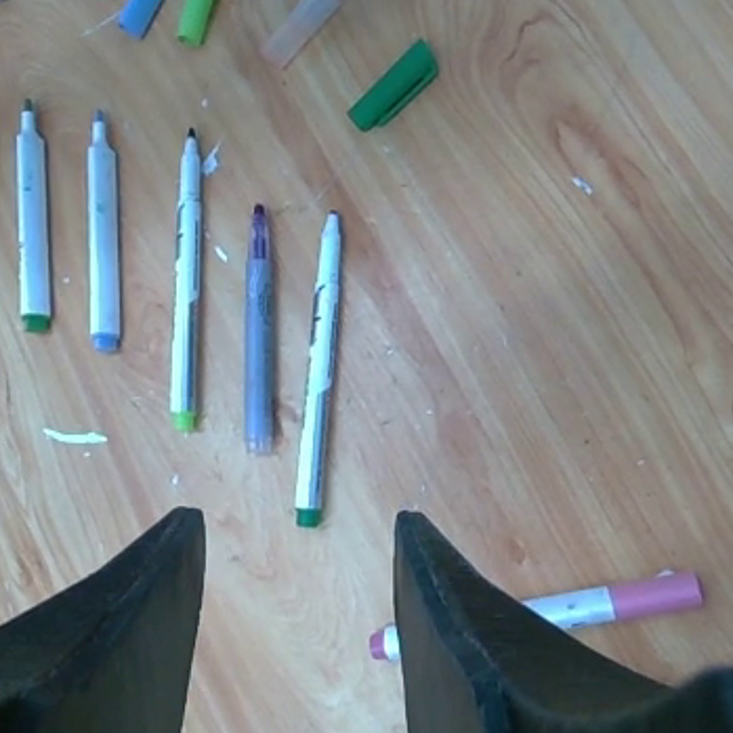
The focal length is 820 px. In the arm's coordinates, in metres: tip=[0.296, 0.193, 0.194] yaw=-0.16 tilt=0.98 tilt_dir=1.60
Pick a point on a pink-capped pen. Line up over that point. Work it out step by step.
Pink-capped pen: pixel (671, 593)
Spot straight below the gripper: (437, 516)
Gap right in the picture ~ 0.084 m
Gap up in the picture ~ -0.027 m
Picture right, in the arm's axes = (cos(yaw), sin(yaw)) = (cos(-0.16), sin(-0.16)) = (0.987, -0.159)
Picture up, in the arm's axes = (-sin(yaw), cos(yaw)) = (0.159, 0.987)
Move = gap right * picture right + gap up * picture up = 0.084 * (0.987, -0.159) + (-0.027) * (0.159, 0.987) = (0.079, -0.040) m
Goal = tip + move = (0.296, 0.193) + (0.079, -0.040) = (0.375, 0.153) m
Distance to move = sqrt(0.079**2 + (-0.040)**2) = 0.089 m
Already lined up (within 0.02 m)? 0.089 >= 0.02, so no
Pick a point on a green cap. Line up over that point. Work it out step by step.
Green cap: pixel (414, 72)
Spot straight below the gripper: (437, 516)
Gap right in the picture ~ -0.006 m
Gap up in the picture ~ 0.177 m
Picture right, in the arm's axes = (cos(yaw), sin(yaw)) = (cos(-0.16), sin(-0.16)) = (0.987, -0.159)
Picture up, in the arm's axes = (-sin(yaw), cos(yaw)) = (0.159, 0.987)
Move = gap right * picture right + gap up * picture up = -0.006 * (0.987, -0.159) + 0.177 * (0.159, 0.987) = (0.022, 0.176) m
Goal = tip + move = (0.296, 0.193) + (0.022, 0.176) = (0.318, 0.369) m
Distance to move = sqrt(0.022**2 + 0.176**2) = 0.177 m
Already lined up (within 0.02 m)? 0.177 >= 0.02, so no
